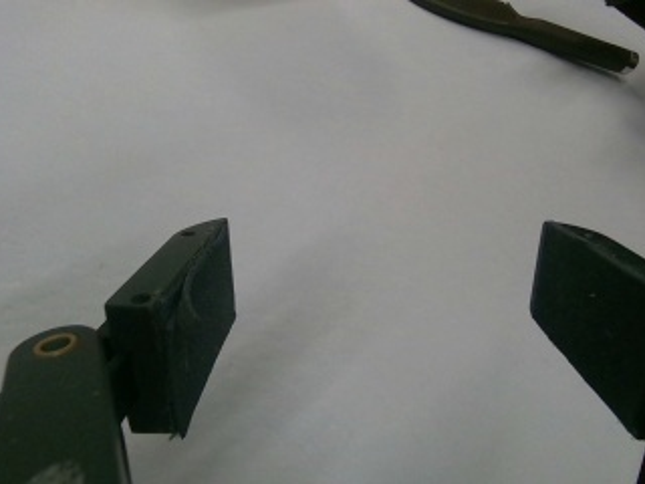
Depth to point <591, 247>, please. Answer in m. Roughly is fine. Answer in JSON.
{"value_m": 0.08}
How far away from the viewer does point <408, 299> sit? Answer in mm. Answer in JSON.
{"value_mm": 175}
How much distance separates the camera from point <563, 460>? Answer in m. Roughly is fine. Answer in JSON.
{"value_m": 0.16}
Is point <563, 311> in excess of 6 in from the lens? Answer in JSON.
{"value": false}
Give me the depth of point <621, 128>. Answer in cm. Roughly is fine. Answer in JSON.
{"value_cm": 32}
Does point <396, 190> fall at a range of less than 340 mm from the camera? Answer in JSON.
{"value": true}
